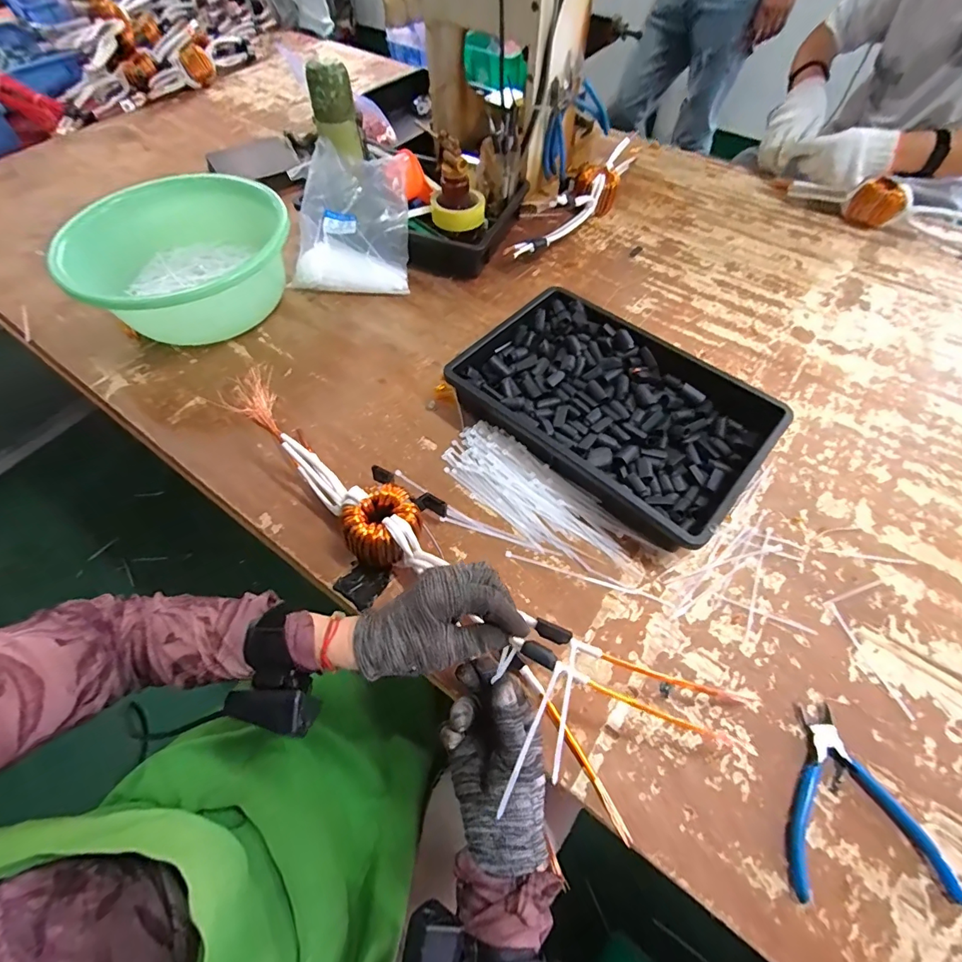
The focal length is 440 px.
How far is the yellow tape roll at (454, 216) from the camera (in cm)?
81.5
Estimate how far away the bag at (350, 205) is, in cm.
75.3
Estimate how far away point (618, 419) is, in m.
0.56
